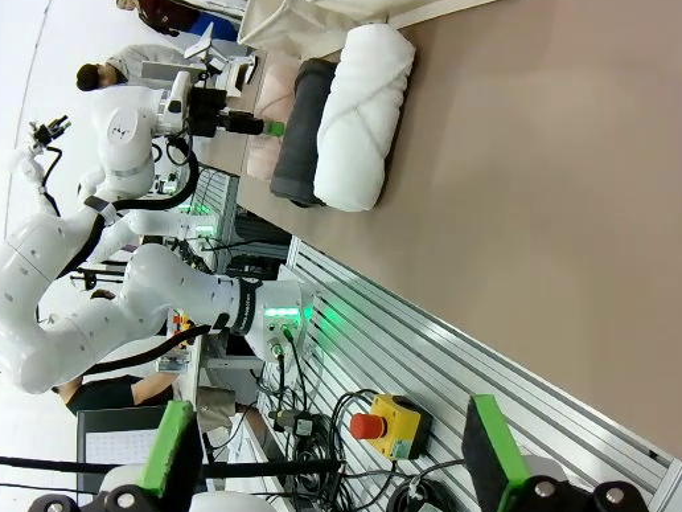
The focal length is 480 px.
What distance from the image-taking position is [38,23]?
15.239 ft

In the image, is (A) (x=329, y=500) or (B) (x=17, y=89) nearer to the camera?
(A) (x=329, y=500)

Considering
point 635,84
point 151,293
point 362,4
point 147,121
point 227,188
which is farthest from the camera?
point 227,188

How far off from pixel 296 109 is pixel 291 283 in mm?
518

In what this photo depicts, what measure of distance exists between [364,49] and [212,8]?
199.8 centimetres

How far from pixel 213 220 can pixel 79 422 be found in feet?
4.02

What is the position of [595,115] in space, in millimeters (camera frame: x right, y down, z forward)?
(188, -106, 310)

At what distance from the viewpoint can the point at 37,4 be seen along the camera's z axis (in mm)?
4590

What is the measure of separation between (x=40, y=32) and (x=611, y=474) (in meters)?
6.60

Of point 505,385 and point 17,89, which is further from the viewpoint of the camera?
point 17,89

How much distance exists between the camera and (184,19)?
201.88 inches

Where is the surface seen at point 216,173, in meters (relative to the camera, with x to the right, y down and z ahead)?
(-0.676, -0.450, 2.519)

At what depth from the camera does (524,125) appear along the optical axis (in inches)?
14.78

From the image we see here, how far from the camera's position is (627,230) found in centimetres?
28.1

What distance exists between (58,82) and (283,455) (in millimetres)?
5706

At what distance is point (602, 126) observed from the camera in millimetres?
304

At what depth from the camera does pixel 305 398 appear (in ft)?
3.31

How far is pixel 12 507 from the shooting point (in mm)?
2873

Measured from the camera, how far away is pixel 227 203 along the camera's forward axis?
2148 millimetres

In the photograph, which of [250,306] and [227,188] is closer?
[250,306]

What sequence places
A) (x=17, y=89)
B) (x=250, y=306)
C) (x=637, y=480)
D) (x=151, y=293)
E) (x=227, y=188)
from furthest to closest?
(x=17, y=89) > (x=227, y=188) > (x=250, y=306) > (x=151, y=293) > (x=637, y=480)

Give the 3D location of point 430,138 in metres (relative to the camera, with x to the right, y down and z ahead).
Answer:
(0.094, -0.126, 0.494)

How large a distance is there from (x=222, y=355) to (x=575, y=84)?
244.6 centimetres
